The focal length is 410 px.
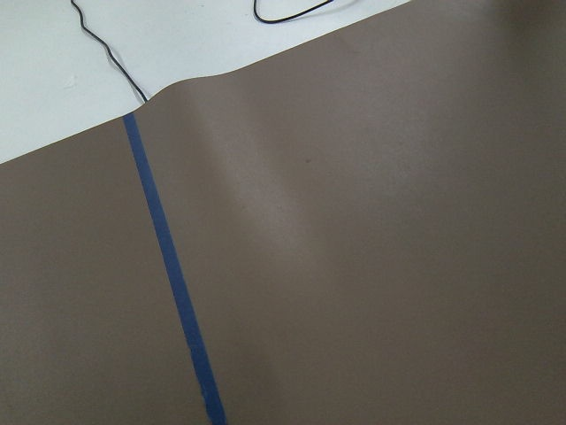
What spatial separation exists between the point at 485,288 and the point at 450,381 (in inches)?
2.42

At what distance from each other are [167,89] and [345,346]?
0.859ft

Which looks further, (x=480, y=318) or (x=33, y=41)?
(x=33, y=41)

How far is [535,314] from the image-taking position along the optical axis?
24.5 centimetres

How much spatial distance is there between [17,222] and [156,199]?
112mm

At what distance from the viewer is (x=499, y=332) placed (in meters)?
0.24

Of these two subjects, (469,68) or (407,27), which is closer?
(469,68)

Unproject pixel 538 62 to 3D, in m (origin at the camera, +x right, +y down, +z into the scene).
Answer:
(0.205, -0.122, 0.329)

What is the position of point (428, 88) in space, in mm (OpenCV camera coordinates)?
(117, -102, 331)

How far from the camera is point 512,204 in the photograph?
0.28 meters

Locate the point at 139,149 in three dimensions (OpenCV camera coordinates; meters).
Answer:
(-0.118, -0.054, 0.337)

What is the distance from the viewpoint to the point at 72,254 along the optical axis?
0.988 ft

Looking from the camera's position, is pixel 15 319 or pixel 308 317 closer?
pixel 308 317

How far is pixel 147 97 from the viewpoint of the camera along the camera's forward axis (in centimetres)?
50.8

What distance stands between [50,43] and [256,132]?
1.422 feet

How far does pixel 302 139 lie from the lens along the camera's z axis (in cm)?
32.3

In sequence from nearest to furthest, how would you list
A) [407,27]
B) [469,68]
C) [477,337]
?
[477,337]
[469,68]
[407,27]

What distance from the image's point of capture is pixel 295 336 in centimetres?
25.6

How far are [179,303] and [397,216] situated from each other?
6.26 inches

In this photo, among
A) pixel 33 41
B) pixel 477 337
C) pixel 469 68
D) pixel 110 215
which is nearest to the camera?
pixel 477 337

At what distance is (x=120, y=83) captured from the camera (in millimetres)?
526

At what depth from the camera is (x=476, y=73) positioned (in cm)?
33.1

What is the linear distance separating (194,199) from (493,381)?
0.23 metres
